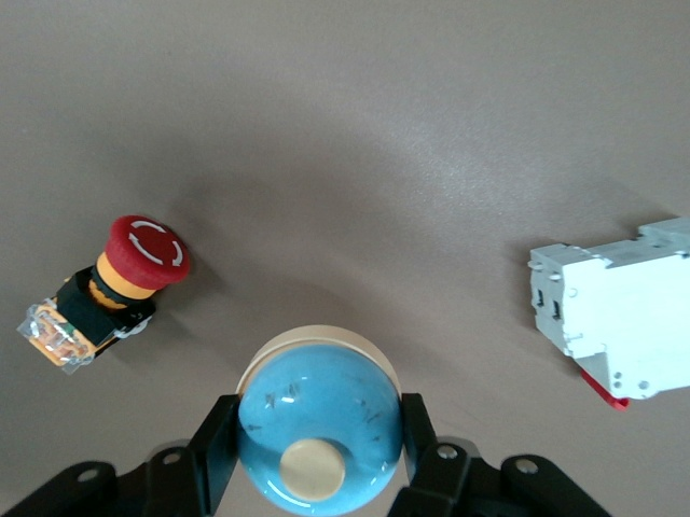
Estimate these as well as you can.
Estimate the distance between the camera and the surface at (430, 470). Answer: I'd say 10.5 cm.
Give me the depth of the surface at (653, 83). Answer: Maybe 18.2 cm.
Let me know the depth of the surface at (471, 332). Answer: Around 21.0 cm.
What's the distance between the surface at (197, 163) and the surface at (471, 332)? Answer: approx 15.7 cm
